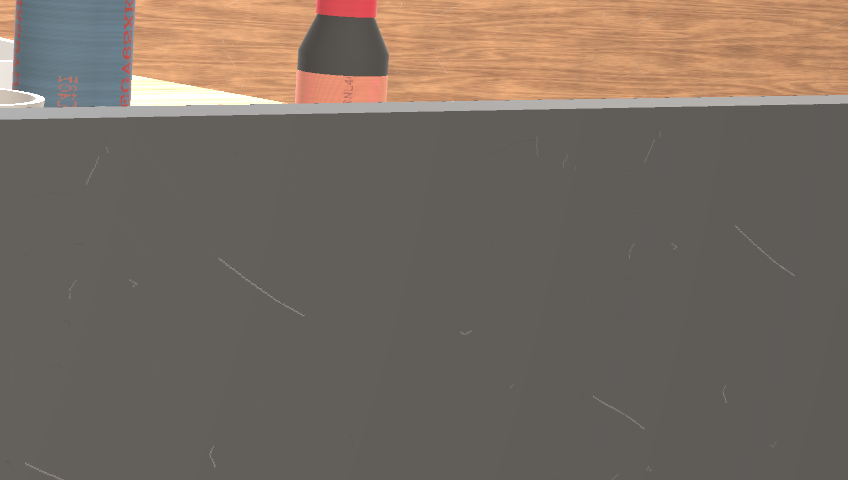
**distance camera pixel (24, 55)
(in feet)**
Around 3.9 ft.

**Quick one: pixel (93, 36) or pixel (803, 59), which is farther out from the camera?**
Pixel (803, 59).

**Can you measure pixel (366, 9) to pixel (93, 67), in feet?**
Around 0.6 ft.

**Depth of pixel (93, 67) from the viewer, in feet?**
Around 3.9 ft.

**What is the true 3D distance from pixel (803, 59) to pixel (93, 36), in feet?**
Around 11.1 ft.

